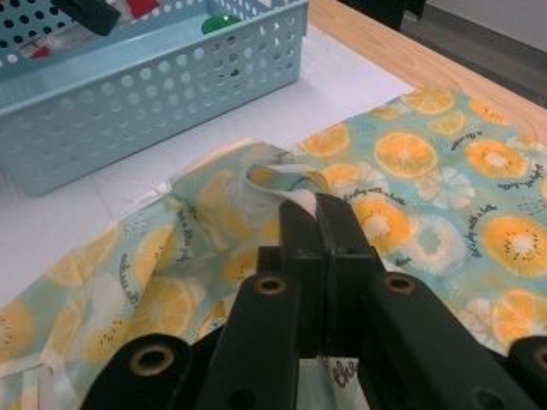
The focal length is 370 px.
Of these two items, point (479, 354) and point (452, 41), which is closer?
point (479, 354)

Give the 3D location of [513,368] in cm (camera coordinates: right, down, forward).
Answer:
(3.7, 2.5, 5.6)

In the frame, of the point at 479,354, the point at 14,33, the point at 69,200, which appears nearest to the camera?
the point at 479,354

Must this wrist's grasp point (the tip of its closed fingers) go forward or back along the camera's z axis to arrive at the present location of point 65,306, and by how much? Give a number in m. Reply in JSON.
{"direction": "forward", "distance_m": 0.096}

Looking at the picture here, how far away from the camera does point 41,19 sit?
0.387m

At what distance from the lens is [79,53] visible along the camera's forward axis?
1.389 feet

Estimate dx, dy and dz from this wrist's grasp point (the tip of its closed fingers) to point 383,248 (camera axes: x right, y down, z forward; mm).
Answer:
(65, 21, 138)

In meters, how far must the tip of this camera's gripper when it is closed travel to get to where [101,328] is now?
0.132

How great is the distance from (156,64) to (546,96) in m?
1.524

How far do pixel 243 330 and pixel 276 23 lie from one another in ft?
1.000

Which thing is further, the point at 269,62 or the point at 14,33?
the point at 14,33

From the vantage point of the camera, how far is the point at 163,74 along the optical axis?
0.284 m

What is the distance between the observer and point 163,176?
1.008 ft

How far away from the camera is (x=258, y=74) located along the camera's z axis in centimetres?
33.9

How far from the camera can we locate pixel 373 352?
0.073 metres

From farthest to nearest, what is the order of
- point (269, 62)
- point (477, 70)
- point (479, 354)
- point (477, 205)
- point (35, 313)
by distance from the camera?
point (477, 70) > point (269, 62) > point (477, 205) > point (35, 313) > point (479, 354)

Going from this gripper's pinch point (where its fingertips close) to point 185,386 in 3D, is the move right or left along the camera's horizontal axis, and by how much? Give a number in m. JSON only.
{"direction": "left", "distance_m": 0.023}

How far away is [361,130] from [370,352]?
10.46 inches

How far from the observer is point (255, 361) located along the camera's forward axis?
54 millimetres

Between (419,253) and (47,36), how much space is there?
43.0 centimetres

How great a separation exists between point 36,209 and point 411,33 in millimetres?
1735

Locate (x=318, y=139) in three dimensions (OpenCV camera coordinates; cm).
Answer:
(3.9, -5.6, 31.3)

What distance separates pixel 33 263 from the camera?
0.860 ft

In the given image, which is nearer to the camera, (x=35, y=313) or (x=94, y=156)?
(x=35, y=313)

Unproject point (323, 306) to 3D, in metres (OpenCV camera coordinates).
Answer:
(0.011, 0.023, 0.082)

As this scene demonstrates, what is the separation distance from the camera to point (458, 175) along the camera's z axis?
283 mm

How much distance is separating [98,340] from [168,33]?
385 mm
